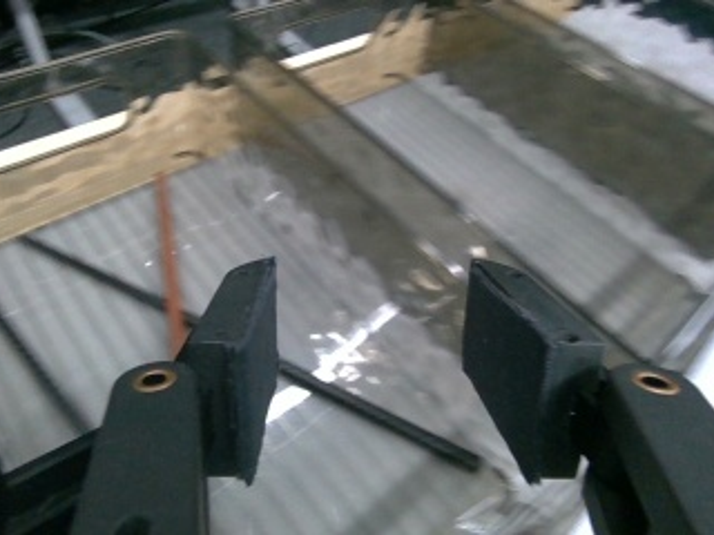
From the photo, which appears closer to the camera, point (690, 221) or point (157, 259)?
point (157, 259)

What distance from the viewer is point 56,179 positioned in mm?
246

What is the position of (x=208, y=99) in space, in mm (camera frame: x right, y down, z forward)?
(-84, -95, 269)

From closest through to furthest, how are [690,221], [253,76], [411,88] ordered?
[253,76], [690,221], [411,88]

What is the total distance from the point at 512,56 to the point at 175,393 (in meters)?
0.310

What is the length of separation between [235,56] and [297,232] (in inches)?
4.10

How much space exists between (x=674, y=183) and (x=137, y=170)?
0.303 metres

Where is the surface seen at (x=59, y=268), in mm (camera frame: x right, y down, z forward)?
(-147, 1, 229)

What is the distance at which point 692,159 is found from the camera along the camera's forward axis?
263mm

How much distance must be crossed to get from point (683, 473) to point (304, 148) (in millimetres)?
177

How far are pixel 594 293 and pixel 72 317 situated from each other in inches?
10.60

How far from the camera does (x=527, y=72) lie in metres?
0.306

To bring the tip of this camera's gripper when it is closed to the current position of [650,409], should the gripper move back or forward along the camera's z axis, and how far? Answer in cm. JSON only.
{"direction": "back", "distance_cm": 5.0}

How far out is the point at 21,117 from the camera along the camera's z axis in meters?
0.216

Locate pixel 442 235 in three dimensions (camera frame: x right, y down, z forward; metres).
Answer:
(0.034, -0.013, 0.199)

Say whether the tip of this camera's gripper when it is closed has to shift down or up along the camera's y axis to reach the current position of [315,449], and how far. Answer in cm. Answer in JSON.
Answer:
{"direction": "down", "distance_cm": 6.8}

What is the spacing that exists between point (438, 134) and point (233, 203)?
0.155 m

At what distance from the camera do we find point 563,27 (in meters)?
0.301

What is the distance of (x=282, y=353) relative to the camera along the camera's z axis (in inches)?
8.74

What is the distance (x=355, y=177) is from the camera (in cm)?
22.3

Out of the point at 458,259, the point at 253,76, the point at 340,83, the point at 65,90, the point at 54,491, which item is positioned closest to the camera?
the point at 54,491

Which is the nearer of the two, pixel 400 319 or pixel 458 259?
pixel 458 259

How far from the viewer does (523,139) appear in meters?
0.333

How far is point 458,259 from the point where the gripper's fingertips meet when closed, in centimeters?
9.3

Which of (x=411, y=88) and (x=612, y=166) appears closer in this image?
(x=612, y=166)

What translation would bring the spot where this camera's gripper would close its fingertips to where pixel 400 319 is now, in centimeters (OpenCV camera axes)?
(1.8, 1.9, 12.8)

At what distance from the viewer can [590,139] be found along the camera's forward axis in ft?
0.980
